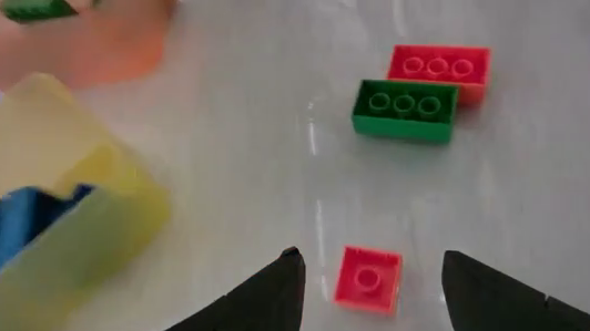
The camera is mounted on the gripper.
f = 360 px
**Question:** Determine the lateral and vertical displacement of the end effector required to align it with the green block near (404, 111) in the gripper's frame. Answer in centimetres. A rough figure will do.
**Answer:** right: 3 centimetres, then up: 3 centimetres

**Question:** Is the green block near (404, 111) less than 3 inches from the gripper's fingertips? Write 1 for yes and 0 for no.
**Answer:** 0

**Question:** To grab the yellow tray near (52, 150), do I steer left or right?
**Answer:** left

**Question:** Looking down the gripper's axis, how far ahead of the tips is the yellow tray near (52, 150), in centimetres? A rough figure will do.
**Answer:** 18 centimetres

